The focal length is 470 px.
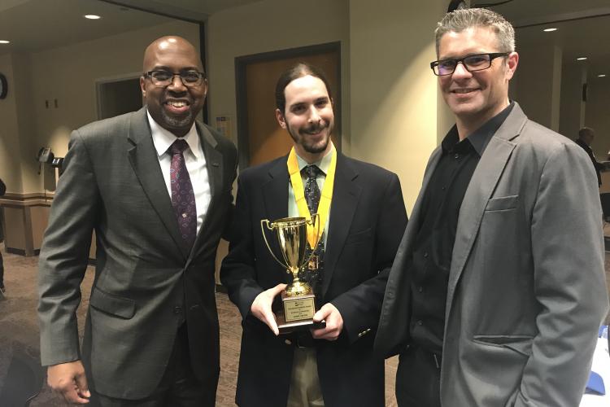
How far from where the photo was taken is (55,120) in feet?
19.8

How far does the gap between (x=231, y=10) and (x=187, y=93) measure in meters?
3.23

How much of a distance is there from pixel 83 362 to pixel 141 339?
256mm

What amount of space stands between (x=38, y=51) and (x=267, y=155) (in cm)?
342

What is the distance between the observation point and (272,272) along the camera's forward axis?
1.55 metres

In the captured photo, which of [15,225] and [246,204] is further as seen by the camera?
[15,225]

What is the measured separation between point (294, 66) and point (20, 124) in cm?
582

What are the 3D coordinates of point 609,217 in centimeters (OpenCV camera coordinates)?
(339, 16, 523)

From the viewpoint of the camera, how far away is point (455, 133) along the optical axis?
4.50ft

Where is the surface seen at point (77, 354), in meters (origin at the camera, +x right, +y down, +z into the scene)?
(-0.69, 0.46, 1.44)

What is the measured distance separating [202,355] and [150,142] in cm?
71

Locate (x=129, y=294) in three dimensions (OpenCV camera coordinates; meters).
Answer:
(-0.54, 0.28, 1.44)

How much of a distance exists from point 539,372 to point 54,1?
432 cm

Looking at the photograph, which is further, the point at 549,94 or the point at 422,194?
the point at 549,94

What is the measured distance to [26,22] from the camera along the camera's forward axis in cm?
448

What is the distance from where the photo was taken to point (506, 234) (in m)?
1.09

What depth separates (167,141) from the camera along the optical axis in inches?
59.5

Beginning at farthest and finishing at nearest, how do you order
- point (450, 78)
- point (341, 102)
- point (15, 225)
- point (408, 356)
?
point (15, 225) > point (341, 102) > point (408, 356) > point (450, 78)

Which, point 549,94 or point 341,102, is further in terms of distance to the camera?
point 549,94

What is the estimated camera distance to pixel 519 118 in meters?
1.19

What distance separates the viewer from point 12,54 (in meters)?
5.58

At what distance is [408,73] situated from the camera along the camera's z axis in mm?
3242

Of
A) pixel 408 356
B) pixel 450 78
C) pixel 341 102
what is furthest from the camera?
pixel 341 102
